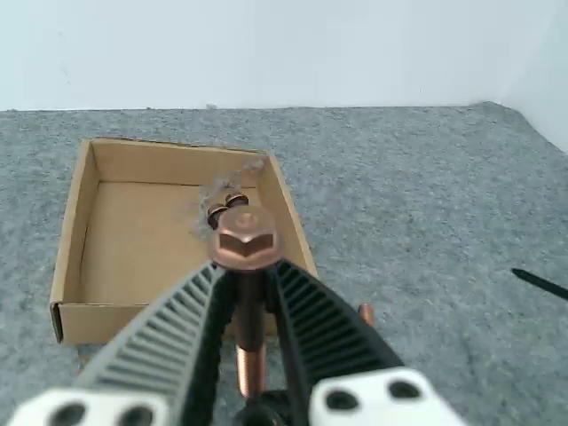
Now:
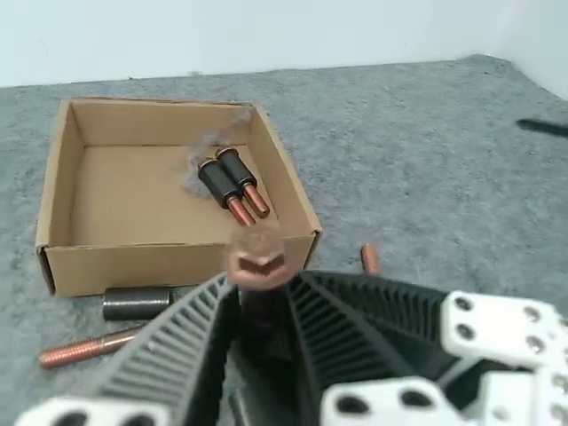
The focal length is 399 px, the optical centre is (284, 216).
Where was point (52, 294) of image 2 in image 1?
[59, 342]
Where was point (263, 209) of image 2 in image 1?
hidden
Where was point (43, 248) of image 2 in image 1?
[57, 304]
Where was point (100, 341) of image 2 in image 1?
hidden
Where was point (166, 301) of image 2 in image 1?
hidden
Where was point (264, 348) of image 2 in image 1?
moved
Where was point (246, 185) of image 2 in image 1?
hidden
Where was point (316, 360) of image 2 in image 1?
on the gripper
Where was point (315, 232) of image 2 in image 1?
hidden
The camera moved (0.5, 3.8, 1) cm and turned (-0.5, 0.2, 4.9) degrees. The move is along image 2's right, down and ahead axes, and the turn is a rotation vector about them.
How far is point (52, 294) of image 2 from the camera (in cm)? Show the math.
In image 1: (59, 342)
Lens distortion: small
Corrected for the turn = (59, 342) rotated by (0.5, -0.2, -4.9) degrees = (69, 357)
Shift in y = 357 - 294 = 63 px
Pixels from centre = 357 - 216 = 141 px
Depth = (focal length · move down - pixels from centre · move ahead) / shift = (399 · 3.8 - 141 · 1) / 63 = (1516.2 - 141) / 63 = 1375.2 / 63 = 21.8 cm
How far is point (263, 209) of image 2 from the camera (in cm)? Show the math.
In image 1: hidden, so can't triangulate
Depth by eye ≈ 29.6 cm
